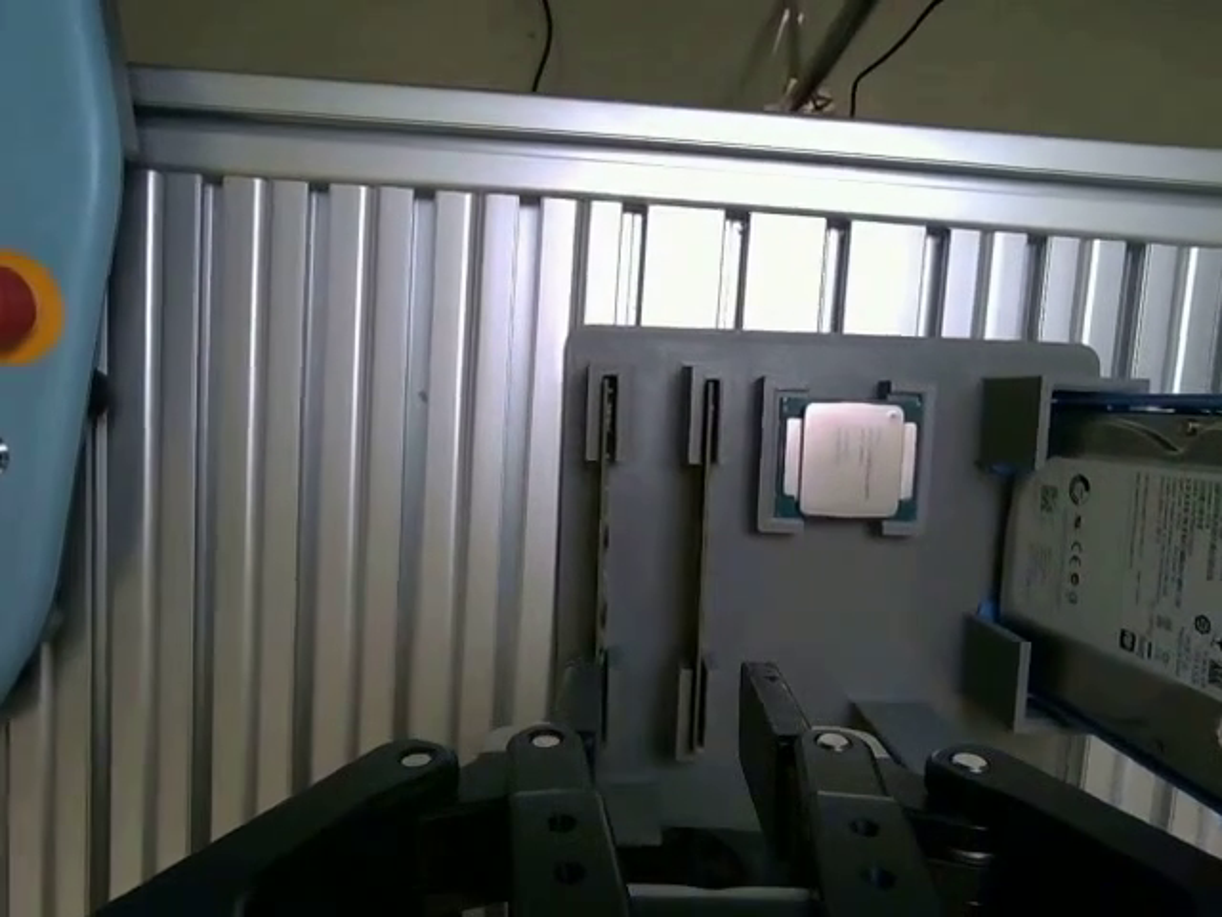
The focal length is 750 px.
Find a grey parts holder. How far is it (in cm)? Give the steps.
Position in the image: (676, 591)
Endpoints: (559, 573), (990, 589)
Span in the image = √((990 - 559)² + (589 - 573)²) = 431 px
True span ≈ 17.0 cm
Depth = focal length × true span / span in the image = 750 × 17.0 / 431 = 29.6 cm
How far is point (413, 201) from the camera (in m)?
0.29
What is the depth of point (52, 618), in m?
0.28
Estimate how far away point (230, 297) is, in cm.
28.6
